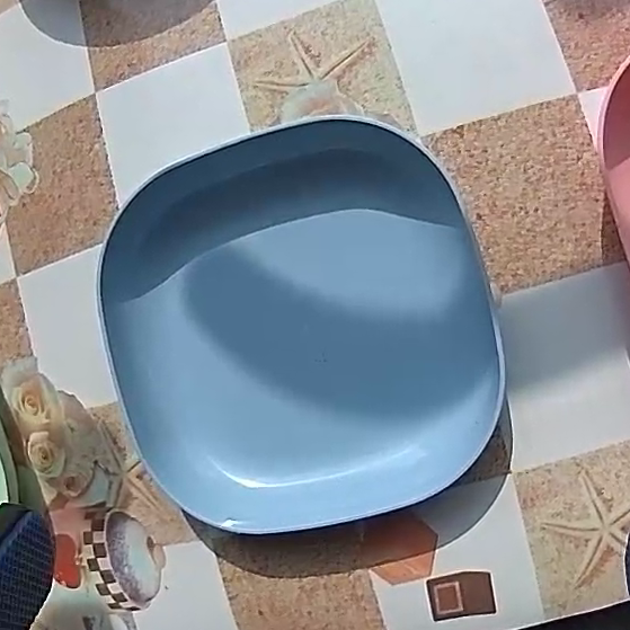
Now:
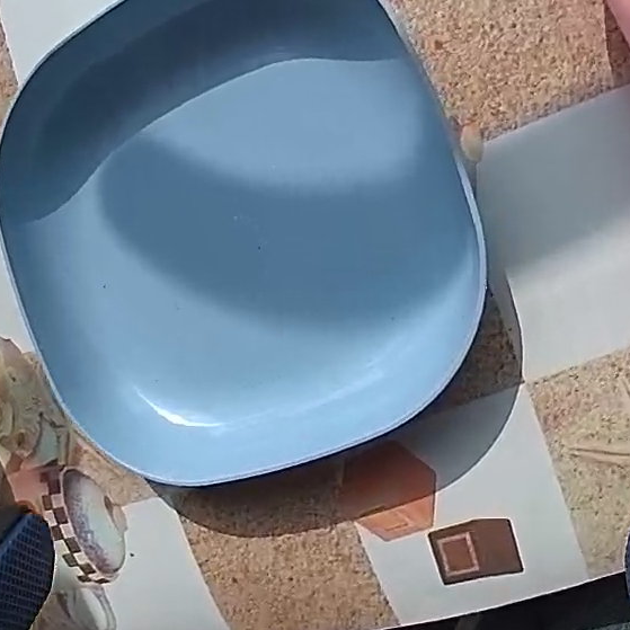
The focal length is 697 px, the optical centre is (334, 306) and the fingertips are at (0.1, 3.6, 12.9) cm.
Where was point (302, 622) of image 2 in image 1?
out of view
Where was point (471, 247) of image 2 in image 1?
[492, 375]
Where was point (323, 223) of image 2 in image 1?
[374, 340]
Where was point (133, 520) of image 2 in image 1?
[172, 558]
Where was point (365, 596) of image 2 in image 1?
[370, 629]
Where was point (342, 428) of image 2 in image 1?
[376, 499]
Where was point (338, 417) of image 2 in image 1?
[373, 490]
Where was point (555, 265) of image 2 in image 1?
[543, 390]
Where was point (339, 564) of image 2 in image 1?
[353, 602]
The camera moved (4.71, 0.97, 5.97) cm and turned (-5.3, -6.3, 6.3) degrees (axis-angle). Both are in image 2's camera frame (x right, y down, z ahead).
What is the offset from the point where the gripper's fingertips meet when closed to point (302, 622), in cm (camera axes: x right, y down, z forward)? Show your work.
In image 1: out of view, so can't triangulate
Depth by eye ≈ 22.1 cm
Right of the camera ≈ -1.1 cm
Down from the camera ≈ 10.8 cm
Offset = (right, down, depth) − fingertips = (-1.1, 10.8, 22.1) − (0.1, 3.6, 12.9) = (-1.2, 7.2, 9.2) cm
Between the fingers? no
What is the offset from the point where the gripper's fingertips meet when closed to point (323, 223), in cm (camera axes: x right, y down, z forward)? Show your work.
In image 1: (374, 340)
Lens distortion: small
With the camera's turn undone = (374, 340) rotated by (5.3, 6.3, -6.3) degrees = (452, 267)
Parallax in x = 452 − 323 = 129 px
Pixels from centre = 452 − 334 = 118 px
Depth = (focal length × move right − pixels from centre × move ahead) ÷ parallax = (697 × 4.71 − 118 × 5.97) ÷ 129 = (3282.87 − 704.46) ÷ 129 = 2578.41 ÷ 129 = 20.0 cm
Right of the camera = (x − centre x) × depth ÷ focal length = (323 − 334) × 20.0 ÷ 697 = -0.3 cm
Down from the camera = (y − centre y) × depth ÷ focal length = (223 − 306) × 20.0 ÷ 697 = -2.4 cm
Offset = (right, down, depth) − fingertips = (-0.3, -2.4, 20.0) − (0.1, 3.6, 12.9) = (-0.4, -6.0, 7.1) cm
Between the fingers? no
